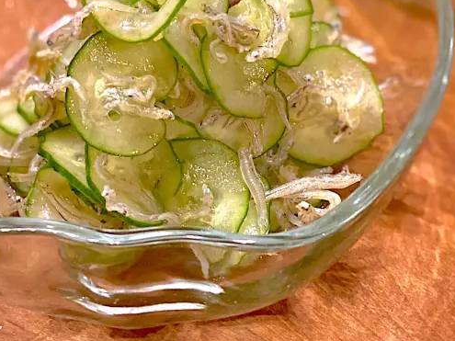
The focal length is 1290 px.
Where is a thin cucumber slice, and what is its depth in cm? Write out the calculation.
Position in the image: (120, 74)
Edge pixels: (108, 153), (126, 42)
Apparent size = √((126 − 108)² + (153 − 42)²) = 112 px
Real size ≈ 2.4 cm
Depth = focal length × real size / apparent size = 1290 × 2.4 / 112 = 27.6 cm
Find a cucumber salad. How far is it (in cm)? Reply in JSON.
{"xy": [179, 102], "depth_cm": 29.0}
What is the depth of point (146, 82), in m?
0.280
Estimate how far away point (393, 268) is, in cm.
31.6
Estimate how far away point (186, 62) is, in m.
0.282
